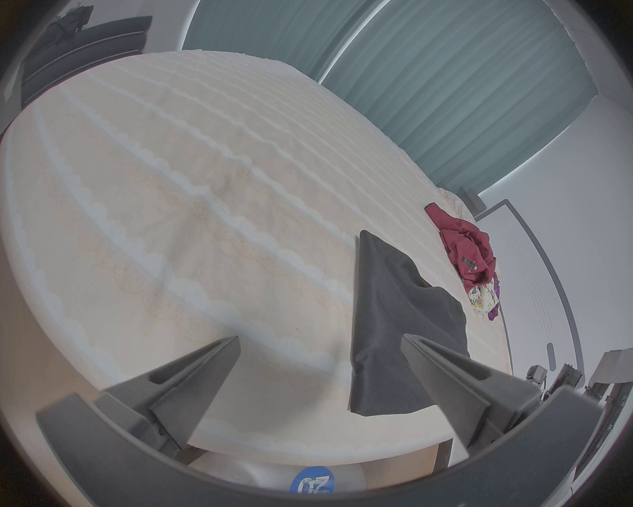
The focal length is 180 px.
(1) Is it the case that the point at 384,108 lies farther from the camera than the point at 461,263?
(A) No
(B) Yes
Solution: B
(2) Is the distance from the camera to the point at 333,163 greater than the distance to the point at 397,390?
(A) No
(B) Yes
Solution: B
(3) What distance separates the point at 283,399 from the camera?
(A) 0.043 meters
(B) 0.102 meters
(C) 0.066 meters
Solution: B
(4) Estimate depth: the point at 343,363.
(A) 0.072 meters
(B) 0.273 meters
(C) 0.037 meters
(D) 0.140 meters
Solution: D
